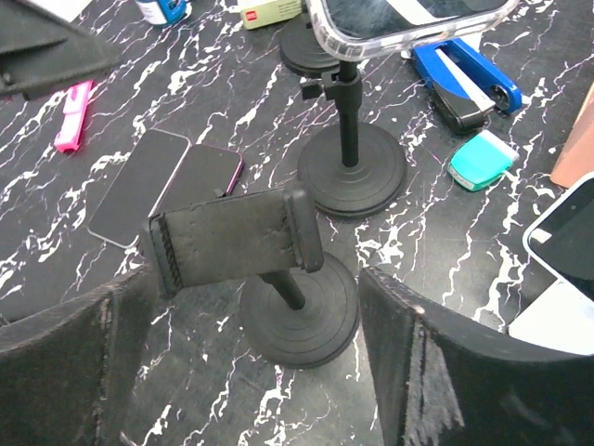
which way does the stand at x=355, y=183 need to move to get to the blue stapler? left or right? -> right
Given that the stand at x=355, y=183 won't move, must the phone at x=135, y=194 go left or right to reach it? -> right
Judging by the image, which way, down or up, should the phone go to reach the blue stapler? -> up
